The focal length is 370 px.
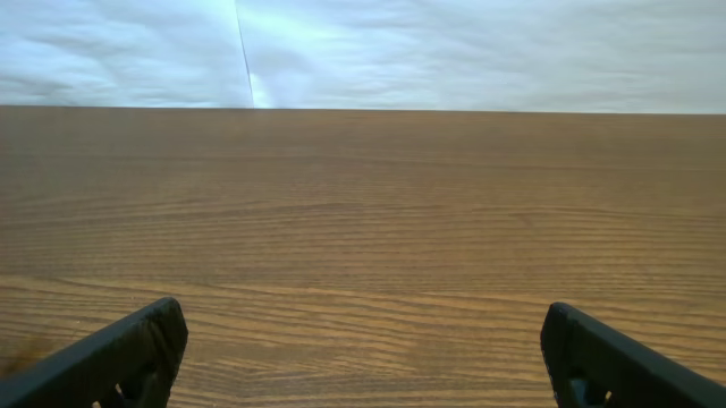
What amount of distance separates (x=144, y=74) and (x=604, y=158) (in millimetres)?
707

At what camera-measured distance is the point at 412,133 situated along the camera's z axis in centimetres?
55.4

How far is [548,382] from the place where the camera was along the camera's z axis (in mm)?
247

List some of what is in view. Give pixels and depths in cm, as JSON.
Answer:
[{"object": "pale wall", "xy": [454, 52], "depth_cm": 55.6}]

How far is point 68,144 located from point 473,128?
599 mm

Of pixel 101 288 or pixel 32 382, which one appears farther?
pixel 101 288

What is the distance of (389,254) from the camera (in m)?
0.35

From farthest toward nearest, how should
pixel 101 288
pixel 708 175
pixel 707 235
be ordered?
1. pixel 708 175
2. pixel 707 235
3. pixel 101 288

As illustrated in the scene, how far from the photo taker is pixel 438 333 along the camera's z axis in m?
0.28

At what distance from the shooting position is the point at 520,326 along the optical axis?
0.28 metres

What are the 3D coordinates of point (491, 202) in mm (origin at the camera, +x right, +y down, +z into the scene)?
(145, -6, 413)

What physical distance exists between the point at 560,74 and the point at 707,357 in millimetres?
439

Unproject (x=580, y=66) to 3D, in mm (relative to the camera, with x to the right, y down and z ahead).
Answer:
(330, -214, 556)

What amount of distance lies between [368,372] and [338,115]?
0.45 metres

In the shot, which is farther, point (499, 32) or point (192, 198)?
point (499, 32)

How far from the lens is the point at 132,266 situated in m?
0.34

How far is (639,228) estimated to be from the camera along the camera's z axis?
0.37m

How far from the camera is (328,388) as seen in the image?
245 millimetres
